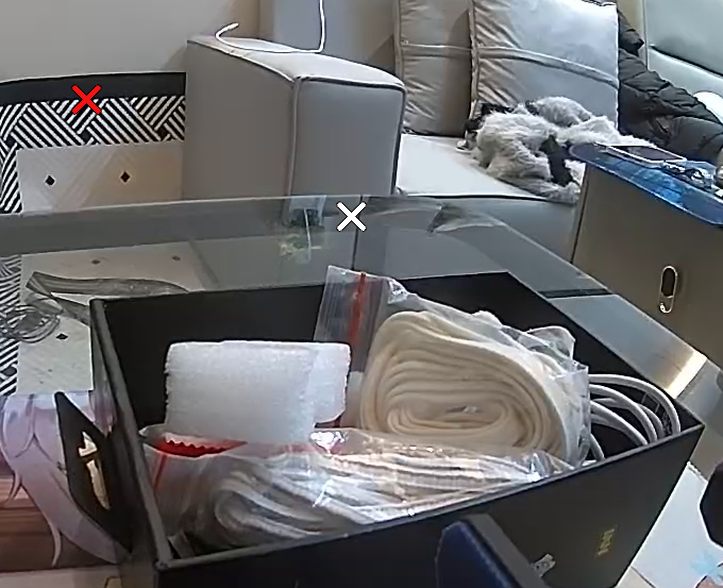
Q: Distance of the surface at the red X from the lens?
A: 143.3 cm
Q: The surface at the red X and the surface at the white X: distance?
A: 112.1 cm
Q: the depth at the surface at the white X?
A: 60.5 cm
